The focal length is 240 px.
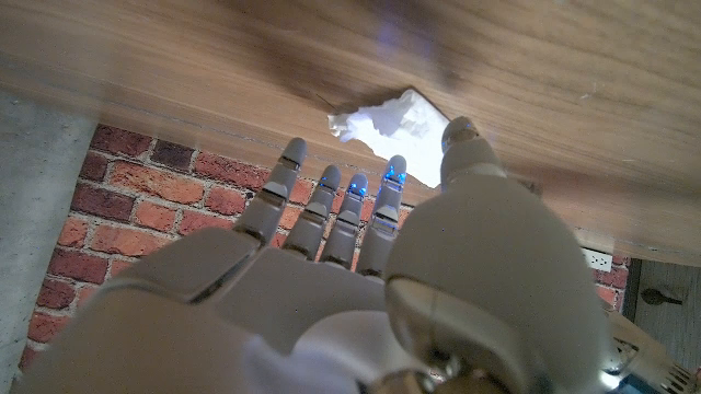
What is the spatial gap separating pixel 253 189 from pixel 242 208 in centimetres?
5.0

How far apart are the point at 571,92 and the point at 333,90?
13.3cm

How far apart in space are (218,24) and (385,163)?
227mm

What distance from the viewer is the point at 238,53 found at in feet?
0.501

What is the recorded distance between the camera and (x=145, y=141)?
1.881ft

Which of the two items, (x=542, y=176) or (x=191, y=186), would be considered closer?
(x=542, y=176)

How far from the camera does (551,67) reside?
107 millimetres

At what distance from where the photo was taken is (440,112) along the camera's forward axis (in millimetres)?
164

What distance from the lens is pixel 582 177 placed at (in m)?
0.220

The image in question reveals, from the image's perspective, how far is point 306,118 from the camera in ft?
0.767

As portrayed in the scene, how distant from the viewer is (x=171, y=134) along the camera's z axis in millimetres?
470

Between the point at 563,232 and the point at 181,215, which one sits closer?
the point at 563,232

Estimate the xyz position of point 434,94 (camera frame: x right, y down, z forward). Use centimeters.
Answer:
(4.8, -6.2, 14.7)

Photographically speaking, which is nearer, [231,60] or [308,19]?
[308,19]

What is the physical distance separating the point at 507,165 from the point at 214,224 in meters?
0.613

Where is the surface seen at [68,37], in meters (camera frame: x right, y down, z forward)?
(-0.218, -0.118, 0.185)

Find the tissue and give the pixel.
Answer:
(390, 120)

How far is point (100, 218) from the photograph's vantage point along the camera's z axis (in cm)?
55.4
